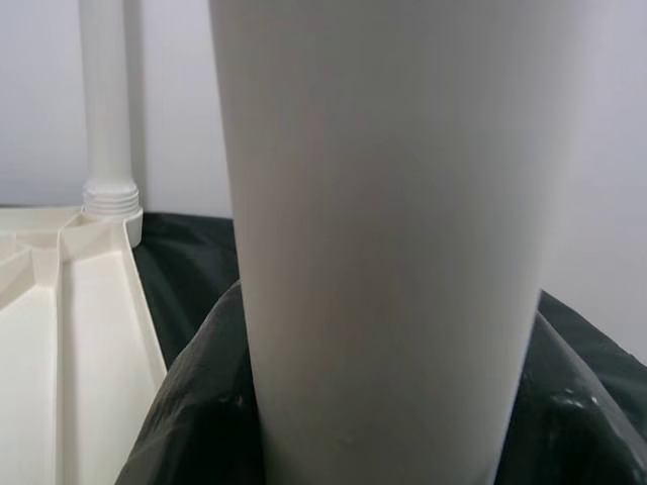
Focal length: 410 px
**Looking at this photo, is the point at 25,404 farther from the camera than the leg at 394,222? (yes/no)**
yes

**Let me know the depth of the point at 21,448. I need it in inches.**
8in

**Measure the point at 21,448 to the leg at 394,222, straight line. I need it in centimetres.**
23cm

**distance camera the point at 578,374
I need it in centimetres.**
6cm

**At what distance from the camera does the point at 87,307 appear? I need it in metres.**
0.30m

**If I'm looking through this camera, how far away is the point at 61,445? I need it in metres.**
0.20m

